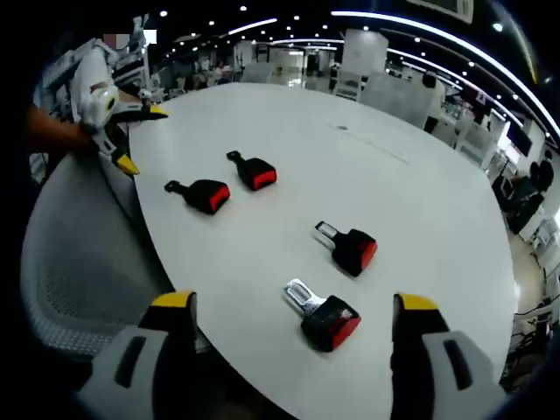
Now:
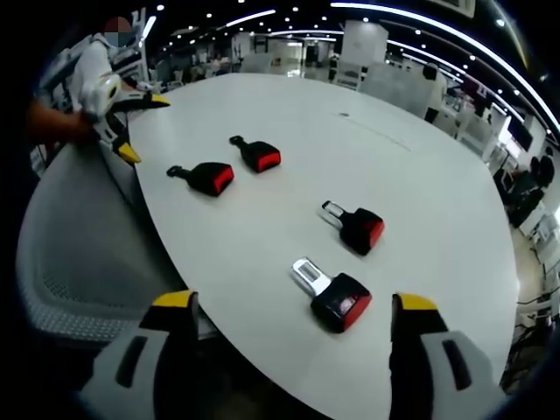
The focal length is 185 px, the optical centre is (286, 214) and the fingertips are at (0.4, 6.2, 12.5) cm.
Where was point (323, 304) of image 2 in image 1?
[313, 324]
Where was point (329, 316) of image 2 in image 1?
[318, 336]
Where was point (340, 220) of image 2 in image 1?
[333, 240]
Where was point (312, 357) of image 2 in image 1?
[302, 375]
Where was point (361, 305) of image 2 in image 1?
[350, 326]
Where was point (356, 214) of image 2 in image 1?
[349, 235]
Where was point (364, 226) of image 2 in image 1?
[357, 247]
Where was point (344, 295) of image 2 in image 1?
[334, 316]
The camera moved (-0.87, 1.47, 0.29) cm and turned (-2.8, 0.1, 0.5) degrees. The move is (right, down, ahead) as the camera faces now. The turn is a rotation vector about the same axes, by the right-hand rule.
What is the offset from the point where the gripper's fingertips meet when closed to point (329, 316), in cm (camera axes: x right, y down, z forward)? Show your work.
Match in image 1: (318, 336)
Lens distortion: large, but it mostly cancels out here
Without the rotation = (318, 336) rotated by (2.8, -0.1, -0.5) degrees = (318, 323)
Parallax in x = 318 − 329 = -11 px
Pixels from centre = 318 − 286 = 32 px
Depth = (focal length × move right − pixels from centre × move ahead) ÷ parallax = (185 × (-0.87) − 32 × 0.29) ÷ (-11) = (-160.95 − 9.28) ÷ (-11) = -170.23 ÷ (-11) = 15.5 cm
Right of the camera ≈ 4.1 cm
Down from the camera ≈ 9.8 cm
Offset = (right, down, depth) − fingertips = (4.1, 9.8, 15.5) − (0.4, 6.2, 12.5) = (3.7, 3.6, 3.0) cm
Would closing now pinch that exact spot? no
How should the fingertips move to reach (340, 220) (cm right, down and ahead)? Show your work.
Match in image 1: (333, 240)
Lens distortion: too large to triangulate
Depth ≈ 23.2 cm
Right of the camera ≈ 7.0 cm
Down from the camera ≈ 0.8 cm
Offset = (right, down, depth) − fingertips = (7.0, 0.8, 23.2) − (0.4, 6.2, 12.5) = (6.6, -5.4, 10.7) cm
Would closing now pinch that exact spot? no
